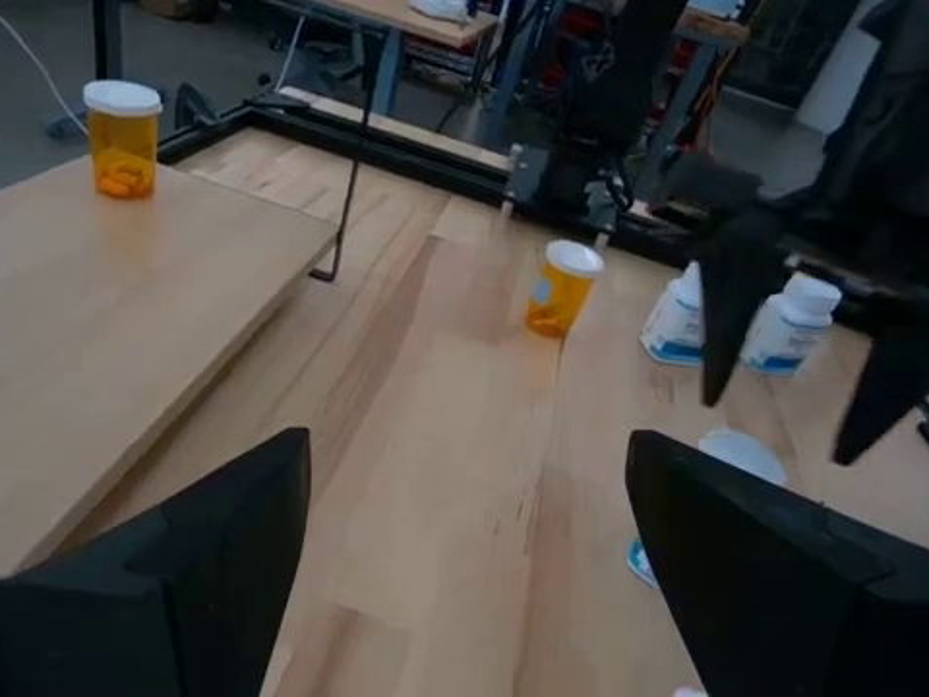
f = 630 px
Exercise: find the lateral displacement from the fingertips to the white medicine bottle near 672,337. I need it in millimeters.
Looks like 189 mm right.
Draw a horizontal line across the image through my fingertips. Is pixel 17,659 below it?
Yes.
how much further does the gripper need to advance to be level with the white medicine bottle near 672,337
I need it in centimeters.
Roughly 38.5 cm ahead of the tips.
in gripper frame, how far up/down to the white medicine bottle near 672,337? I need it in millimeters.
It's 104 mm down.
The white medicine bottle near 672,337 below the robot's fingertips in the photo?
No.
